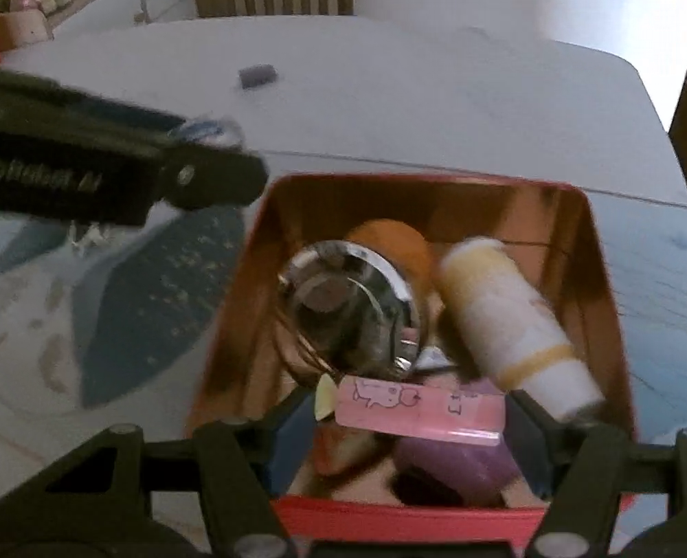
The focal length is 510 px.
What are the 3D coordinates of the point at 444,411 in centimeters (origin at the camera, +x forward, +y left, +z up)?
(13.8, -2.8, -3.7)

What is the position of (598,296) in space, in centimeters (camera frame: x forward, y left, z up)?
(22.4, -12.2, -0.8)

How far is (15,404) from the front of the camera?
28.3 cm

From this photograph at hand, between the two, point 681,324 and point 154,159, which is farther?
point 681,324

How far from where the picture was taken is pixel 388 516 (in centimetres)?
16.3

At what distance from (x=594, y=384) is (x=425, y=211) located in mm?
143

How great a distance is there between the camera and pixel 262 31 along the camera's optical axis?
23.03 inches

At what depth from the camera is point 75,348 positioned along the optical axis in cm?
30.6

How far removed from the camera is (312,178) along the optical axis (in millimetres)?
284

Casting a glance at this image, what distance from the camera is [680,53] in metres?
0.97

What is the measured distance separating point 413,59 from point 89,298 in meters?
0.38

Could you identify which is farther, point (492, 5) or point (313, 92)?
point (492, 5)

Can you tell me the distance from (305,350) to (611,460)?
170 millimetres

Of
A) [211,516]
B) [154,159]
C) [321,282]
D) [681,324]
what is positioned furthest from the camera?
[681,324]

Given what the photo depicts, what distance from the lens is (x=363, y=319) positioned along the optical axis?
0.22 metres

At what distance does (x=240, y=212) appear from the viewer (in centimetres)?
36.8

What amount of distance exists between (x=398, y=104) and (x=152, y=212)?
0.23 meters

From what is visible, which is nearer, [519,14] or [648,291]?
[648,291]

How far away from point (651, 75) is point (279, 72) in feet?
3.44

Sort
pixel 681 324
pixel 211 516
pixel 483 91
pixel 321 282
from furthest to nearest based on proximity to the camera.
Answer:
1. pixel 483 91
2. pixel 681 324
3. pixel 321 282
4. pixel 211 516

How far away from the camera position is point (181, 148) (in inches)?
4.88

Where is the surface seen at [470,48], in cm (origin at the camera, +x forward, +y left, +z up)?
(50.1, -13.1, 25.1)

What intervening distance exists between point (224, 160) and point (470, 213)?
180 mm
